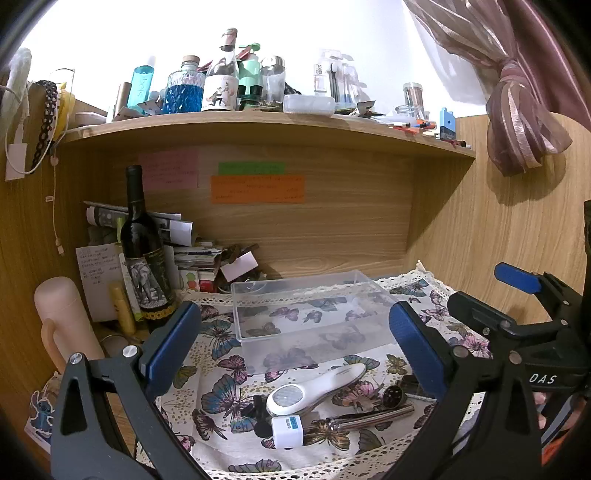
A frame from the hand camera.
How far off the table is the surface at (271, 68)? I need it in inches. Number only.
17.9
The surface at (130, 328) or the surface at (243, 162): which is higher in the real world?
surface at (243, 162)
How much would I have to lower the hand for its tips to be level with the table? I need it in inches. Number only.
7.5
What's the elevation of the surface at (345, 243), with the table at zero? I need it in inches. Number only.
3.4
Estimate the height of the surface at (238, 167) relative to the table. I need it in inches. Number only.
10.4
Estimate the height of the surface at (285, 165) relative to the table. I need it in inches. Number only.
10.7
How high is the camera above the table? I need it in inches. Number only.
10.4
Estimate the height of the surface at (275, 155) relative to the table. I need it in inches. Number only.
11.5
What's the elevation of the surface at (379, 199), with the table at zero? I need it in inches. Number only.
7.9
